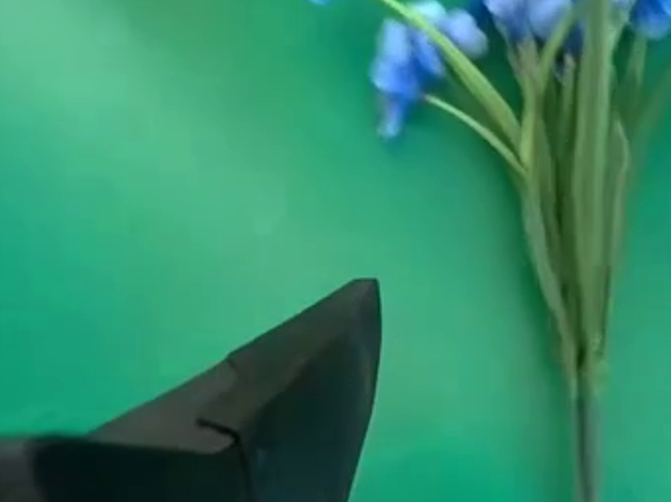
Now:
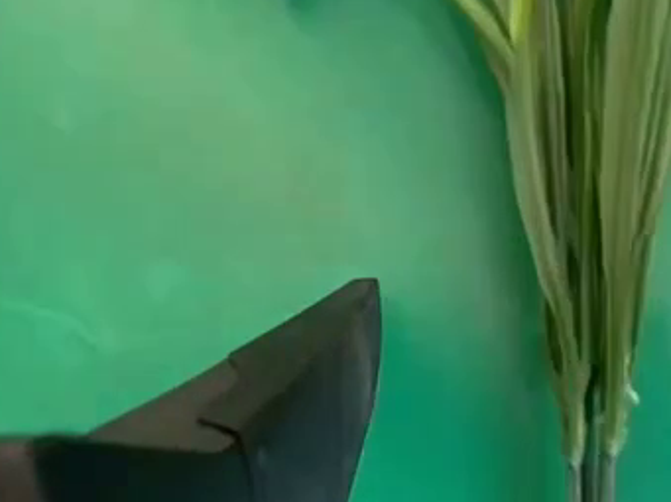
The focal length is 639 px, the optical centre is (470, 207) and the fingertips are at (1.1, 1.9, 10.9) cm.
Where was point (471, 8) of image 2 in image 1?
[497, 146]
